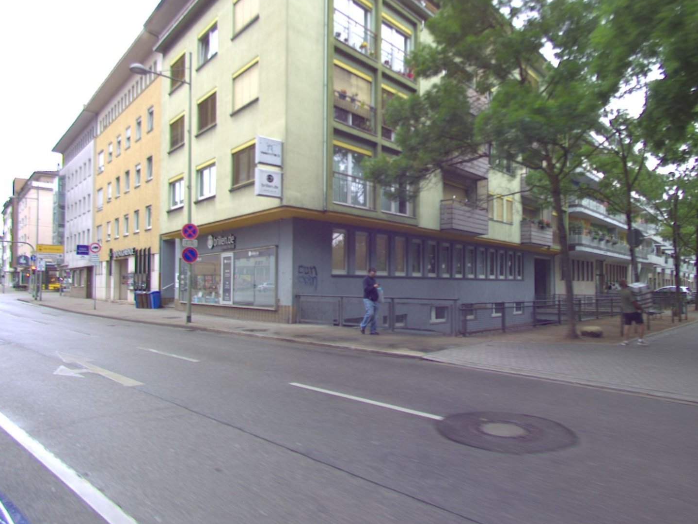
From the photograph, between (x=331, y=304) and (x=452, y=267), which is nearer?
(x=331, y=304)

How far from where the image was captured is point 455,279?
25.0m

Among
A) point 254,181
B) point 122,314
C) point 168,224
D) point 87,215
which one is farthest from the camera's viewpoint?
point 87,215

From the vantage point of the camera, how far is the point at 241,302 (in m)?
20.0

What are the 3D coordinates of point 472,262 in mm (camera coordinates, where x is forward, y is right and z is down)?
(26735, 6950, 45)

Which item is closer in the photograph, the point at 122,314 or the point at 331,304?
the point at 331,304

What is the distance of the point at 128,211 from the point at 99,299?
33.0 feet

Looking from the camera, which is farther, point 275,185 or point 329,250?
point 329,250

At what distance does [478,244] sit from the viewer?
1058 inches

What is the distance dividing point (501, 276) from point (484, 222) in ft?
22.1

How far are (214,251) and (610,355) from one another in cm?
1715

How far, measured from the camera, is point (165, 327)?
58.7 ft

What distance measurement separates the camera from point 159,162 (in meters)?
28.7

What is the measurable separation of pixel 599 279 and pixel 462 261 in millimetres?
25932

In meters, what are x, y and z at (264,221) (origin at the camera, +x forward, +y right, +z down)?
(17.97, -3.04, -1.45)

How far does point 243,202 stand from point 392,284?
723 cm

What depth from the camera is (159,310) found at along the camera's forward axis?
27.8 meters

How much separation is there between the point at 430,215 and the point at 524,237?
9.91 metres

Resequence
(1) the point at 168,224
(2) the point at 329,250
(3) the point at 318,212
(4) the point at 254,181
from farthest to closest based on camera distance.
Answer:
1. (1) the point at 168,224
2. (2) the point at 329,250
3. (3) the point at 318,212
4. (4) the point at 254,181

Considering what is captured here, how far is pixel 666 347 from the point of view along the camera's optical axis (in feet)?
37.5

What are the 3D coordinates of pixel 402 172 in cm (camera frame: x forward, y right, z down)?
(1262, 141, -227)

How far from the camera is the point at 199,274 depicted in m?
26.6

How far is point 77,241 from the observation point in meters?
46.3
